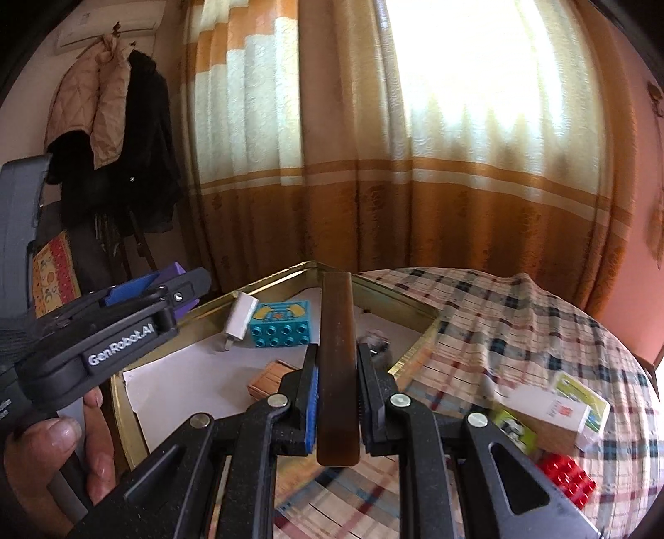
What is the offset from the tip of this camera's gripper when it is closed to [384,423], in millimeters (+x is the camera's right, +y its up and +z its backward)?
(14, -6, 59)

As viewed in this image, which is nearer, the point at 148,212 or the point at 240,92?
the point at 240,92

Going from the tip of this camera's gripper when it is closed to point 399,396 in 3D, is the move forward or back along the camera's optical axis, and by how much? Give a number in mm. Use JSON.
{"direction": "back", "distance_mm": 51}

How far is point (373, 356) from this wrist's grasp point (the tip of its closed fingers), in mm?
75

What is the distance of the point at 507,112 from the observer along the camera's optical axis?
0.407 meters

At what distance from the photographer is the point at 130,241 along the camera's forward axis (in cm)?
107.6

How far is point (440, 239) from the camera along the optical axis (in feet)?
2.130

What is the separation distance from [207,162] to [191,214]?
378 mm

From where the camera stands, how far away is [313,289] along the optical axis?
0.357 m

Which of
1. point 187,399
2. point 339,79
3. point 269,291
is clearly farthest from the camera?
point 339,79

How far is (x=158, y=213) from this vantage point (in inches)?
39.14

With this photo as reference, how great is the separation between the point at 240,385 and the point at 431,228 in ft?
1.978

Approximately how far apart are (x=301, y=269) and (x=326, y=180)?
442mm

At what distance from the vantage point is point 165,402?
182 millimetres

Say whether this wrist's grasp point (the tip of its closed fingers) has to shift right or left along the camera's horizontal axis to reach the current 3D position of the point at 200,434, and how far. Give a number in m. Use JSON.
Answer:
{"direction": "left", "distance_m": 0.040}

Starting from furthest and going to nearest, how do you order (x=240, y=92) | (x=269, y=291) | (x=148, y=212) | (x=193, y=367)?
(x=148, y=212) → (x=240, y=92) → (x=269, y=291) → (x=193, y=367)

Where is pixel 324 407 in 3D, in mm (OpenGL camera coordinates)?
(-4, -47, -91)

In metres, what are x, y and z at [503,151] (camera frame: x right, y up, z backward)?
(0.419, 0.334, -0.466)

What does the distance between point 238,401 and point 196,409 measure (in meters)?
0.041

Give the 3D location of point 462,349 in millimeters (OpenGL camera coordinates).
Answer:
(141, -71, -252)

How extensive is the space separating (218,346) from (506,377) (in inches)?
12.16

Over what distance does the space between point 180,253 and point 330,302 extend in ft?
5.877

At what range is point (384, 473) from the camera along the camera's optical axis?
0.476ft

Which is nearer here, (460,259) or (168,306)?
(168,306)

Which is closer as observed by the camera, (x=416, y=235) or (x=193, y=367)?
(x=193, y=367)

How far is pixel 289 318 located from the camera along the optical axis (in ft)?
0.830

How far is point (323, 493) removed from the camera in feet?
0.436
